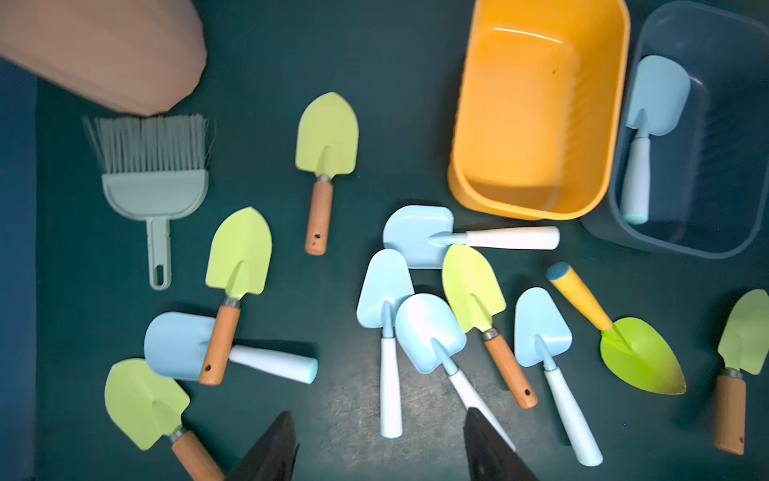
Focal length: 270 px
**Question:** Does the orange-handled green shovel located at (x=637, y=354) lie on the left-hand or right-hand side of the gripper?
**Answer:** right

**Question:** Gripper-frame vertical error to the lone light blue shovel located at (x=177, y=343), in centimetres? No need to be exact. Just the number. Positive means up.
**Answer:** -14

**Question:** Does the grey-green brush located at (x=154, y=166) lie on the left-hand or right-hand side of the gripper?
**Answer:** left

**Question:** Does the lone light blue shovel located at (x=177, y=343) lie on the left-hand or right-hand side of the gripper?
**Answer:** left

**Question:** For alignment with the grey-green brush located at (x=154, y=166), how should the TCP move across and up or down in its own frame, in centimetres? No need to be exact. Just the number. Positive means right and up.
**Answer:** [-27, 3]

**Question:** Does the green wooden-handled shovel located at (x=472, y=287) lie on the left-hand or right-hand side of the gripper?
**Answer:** right

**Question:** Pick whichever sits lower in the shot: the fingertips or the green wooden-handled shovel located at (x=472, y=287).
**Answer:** the fingertips

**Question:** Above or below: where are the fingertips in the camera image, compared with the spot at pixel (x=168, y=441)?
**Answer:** above

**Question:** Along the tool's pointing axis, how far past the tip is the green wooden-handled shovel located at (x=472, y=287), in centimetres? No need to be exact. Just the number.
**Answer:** 21

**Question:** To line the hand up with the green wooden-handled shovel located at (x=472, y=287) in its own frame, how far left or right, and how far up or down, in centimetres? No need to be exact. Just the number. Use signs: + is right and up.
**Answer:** [11, -10]

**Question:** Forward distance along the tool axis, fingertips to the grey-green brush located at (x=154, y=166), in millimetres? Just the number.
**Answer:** 268

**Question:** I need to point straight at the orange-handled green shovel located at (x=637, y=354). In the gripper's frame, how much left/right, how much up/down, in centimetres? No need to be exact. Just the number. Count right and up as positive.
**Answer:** [32, -17]

